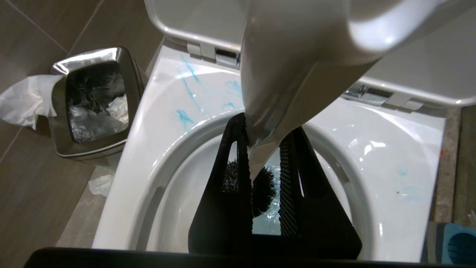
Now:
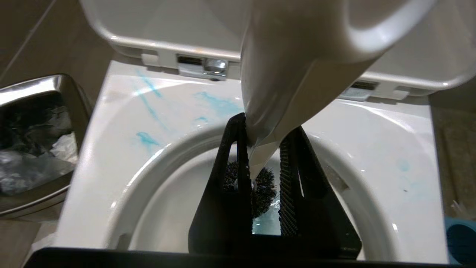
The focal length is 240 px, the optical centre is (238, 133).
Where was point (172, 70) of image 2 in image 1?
[210, 59]
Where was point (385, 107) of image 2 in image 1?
[399, 114]
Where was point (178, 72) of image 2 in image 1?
[215, 61]
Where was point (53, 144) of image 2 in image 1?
[109, 104]
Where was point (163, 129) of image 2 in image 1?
[197, 109]
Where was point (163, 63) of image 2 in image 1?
[204, 53]
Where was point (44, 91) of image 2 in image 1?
[107, 61]
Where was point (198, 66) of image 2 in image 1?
[232, 58]
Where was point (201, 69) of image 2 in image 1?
[234, 61]
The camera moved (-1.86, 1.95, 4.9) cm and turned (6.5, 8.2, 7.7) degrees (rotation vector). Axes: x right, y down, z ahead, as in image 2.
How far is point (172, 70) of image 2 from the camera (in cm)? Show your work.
In image 1: (210, 59)
Lens distortion: small
Corrected for the turn = (210, 59) rotated by (-6.5, -8.2, -7.7) degrees = (168, 93)
Parallax in y = 93 − 70 = 23 px
Pixels from centre = 93 − 133 = -40 px
Depth = (focal length × move down − pixels from centre × move ahead) ÷ parallax = (240 × 1.95 − (-40) × 4.9) ÷ 23 = (468 − (-196)) ÷ 23 = 664 ÷ 23 = 28.9 cm
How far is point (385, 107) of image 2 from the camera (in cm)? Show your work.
In image 1: (399, 114)
Lens distortion: small
Corrected for the turn = (399, 114) rotated by (-6.5, -8.2, -7.7) degrees = (351, 124)
Parallax in x = 351 − 385 = -34 px
Pixels from centre = 351 − 238 = 113 px
Depth = (focal length × move right − pixels from centre × move ahead) ÷ parallax = (240 × (-1.86) − 113 × 4.9) ÷ (-34) = (-446.4 − 553.7) ÷ (-34) = -1000.1 ÷ (-34) = 29.4 cm
